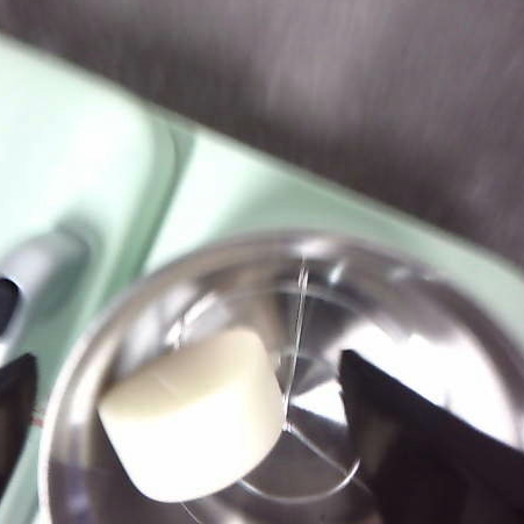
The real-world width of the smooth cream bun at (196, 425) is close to 6 cm.
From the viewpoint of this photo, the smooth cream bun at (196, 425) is 16 cm away.
